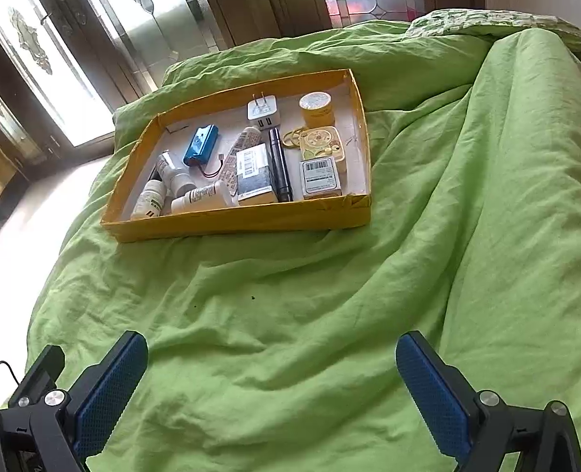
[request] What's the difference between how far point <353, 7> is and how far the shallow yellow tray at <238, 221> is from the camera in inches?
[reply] Approximately 21.0 in.
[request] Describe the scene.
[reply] A shallow yellowish tray of small items, including bottles, little boxes and a plug, sits on rumpled green fabric. Two dark blue gripper fingers reach in from the lower corners. A bright floor and some shiny items are visible at the top left.
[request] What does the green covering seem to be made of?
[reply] Soft woven fabric
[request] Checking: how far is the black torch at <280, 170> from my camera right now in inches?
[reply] Approximately 12.2 in.
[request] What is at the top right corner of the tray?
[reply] It is a small round yellowish container with a pale lid.
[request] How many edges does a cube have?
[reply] Twelve edges
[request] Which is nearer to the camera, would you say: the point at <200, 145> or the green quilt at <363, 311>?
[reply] The green quilt.
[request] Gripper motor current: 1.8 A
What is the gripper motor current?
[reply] The gripper motor current is 1.8 A.
